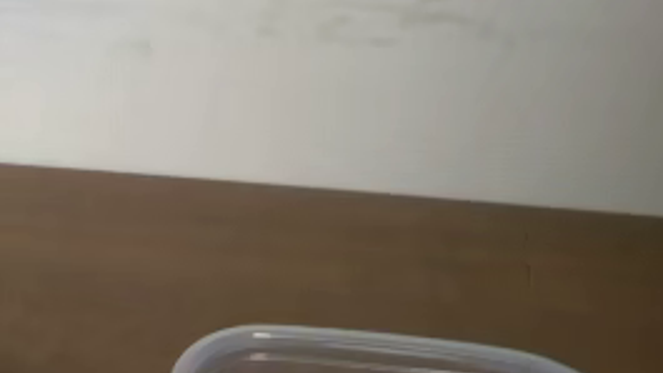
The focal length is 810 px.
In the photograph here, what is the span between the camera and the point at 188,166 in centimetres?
62.1

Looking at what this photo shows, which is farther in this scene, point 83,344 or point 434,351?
point 83,344

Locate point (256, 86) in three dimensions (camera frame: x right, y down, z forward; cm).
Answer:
(-5.6, -7.2, 60.2)

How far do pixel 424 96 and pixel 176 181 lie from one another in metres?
0.189

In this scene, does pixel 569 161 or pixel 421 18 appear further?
pixel 569 161

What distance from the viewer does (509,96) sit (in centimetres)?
62.0

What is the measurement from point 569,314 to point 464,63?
0.192m

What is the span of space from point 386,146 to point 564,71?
0.127 meters

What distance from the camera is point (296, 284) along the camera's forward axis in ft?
1.635

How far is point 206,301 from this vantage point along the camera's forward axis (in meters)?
0.465

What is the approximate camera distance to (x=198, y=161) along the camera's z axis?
2.036ft

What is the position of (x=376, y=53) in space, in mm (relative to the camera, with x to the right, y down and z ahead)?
(28, -92, 601)

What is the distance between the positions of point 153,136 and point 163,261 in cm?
14.1

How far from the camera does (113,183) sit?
599 mm

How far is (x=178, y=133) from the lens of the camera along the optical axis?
610 mm

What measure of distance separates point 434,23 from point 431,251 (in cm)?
15.7

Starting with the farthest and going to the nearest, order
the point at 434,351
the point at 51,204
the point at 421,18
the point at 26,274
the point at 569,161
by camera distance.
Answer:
the point at 569,161 > the point at 421,18 > the point at 51,204 > the point at 26,274 > the point at 434,351

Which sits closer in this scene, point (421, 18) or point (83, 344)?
point (83, 344)

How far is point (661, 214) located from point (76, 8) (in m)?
0.453

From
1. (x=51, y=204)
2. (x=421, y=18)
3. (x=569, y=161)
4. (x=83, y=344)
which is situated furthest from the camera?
(x=569, y=161)

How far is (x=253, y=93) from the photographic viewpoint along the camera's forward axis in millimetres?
604

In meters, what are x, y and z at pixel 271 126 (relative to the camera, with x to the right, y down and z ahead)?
(-0.046, -0.044, 0.615)

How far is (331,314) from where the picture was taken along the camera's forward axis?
0.474m
